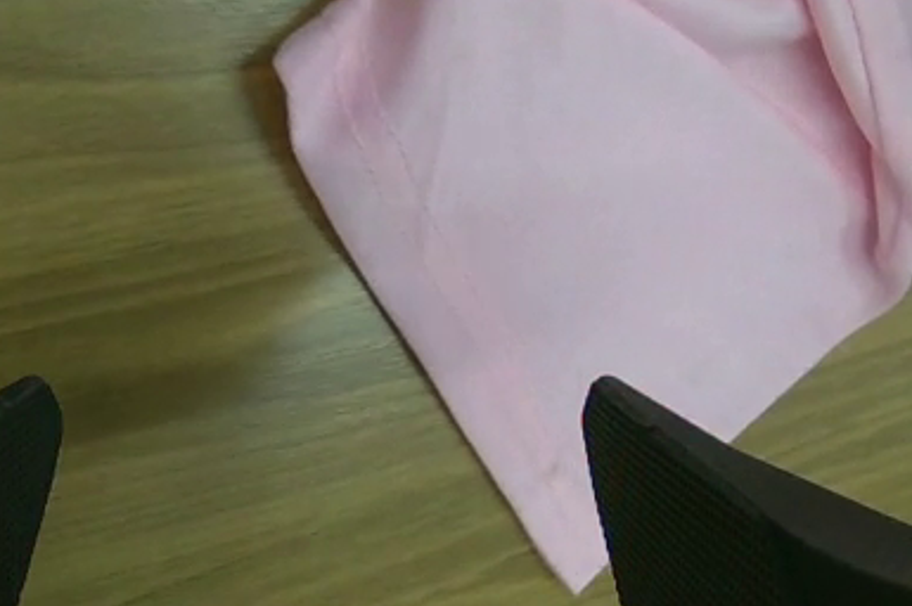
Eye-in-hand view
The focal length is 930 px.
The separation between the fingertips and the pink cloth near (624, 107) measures 10.7 cm.
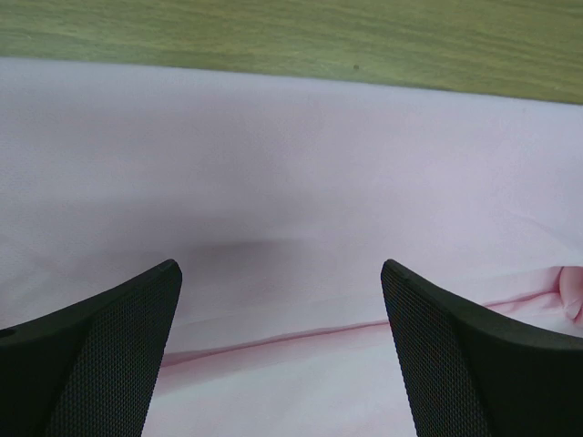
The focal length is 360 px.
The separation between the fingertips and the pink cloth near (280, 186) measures 4.8 cm.
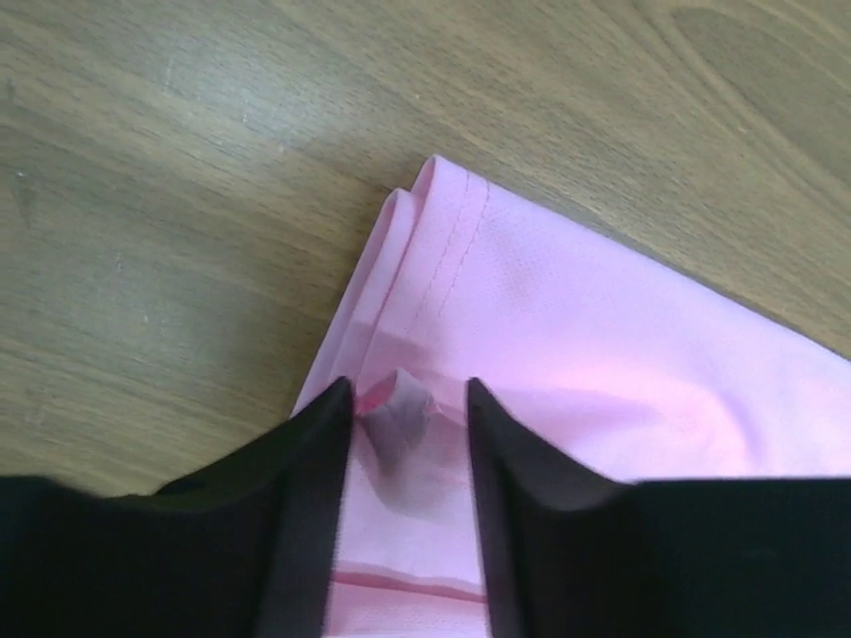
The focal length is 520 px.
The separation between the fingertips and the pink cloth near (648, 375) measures 8.8 cm.
